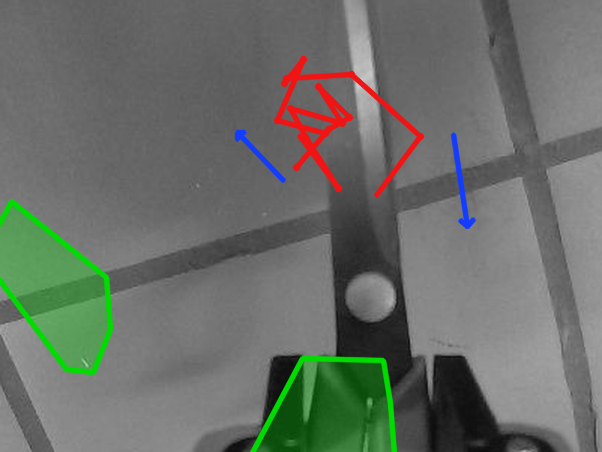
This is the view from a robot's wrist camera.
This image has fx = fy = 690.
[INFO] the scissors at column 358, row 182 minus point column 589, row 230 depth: -5.7 inches
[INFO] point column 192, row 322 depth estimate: 11.6 inches
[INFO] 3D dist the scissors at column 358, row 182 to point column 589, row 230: 7.1 inches
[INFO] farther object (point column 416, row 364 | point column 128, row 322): point column 128, row 322
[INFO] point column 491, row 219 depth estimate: 11.2 inches
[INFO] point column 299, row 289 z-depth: 11.4 inches
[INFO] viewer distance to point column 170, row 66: 10.7 inches
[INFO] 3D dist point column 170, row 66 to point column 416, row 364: 6.8 inches
